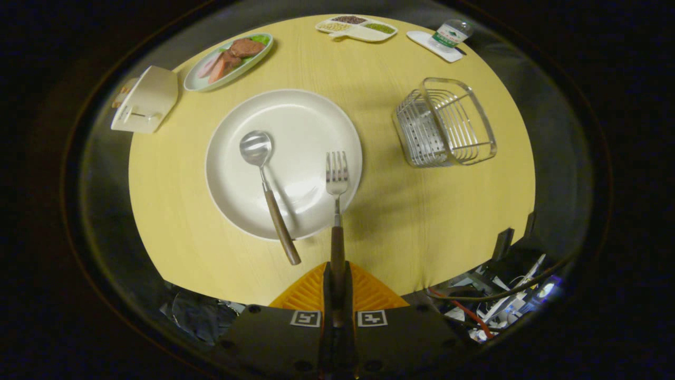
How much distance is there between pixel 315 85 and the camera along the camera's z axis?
0.21 metres

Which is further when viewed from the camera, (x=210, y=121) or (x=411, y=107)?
(x=210, y=121)

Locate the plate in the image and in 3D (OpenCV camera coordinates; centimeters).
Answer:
[300, 113], at (-5.5, -13.0, 20.6)

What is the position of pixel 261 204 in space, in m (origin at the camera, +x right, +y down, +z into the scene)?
(-0.108, 0.012, 0.220)

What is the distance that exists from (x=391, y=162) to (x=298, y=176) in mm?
126

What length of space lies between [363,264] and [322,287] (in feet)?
0.50

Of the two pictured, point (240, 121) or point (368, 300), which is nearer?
point (368, 300)

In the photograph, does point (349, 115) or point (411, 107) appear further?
point (349, 115)

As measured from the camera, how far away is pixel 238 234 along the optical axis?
0.23 metres

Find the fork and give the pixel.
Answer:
(337,211)

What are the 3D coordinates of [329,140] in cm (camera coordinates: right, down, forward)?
(-1.5, -8.4, 21.2)

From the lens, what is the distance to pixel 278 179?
21.9 cm

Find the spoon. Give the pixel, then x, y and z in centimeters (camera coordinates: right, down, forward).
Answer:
(266, 190), at (-9.4, -1.0, 20.6)

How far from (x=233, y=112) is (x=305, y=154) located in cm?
13.3

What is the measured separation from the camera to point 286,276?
235mm

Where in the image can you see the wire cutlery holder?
[445, 124]

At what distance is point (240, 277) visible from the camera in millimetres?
235

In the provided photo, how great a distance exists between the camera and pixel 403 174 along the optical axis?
226 millimetres

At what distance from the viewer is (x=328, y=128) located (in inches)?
8.21

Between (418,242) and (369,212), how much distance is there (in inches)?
3.77

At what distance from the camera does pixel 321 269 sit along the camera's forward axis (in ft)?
0.41
